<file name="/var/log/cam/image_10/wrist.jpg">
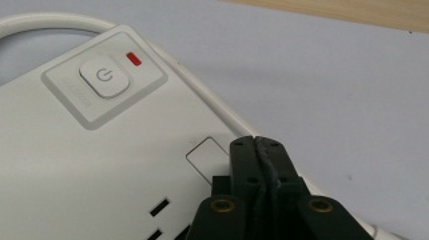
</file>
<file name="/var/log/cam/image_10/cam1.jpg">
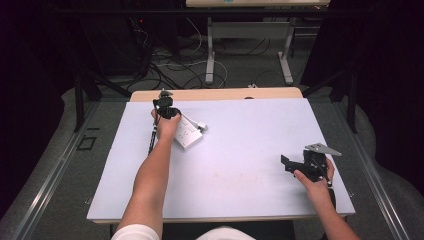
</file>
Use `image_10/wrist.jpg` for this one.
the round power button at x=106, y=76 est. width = 2cm
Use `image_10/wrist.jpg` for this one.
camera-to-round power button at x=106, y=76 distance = 11cm
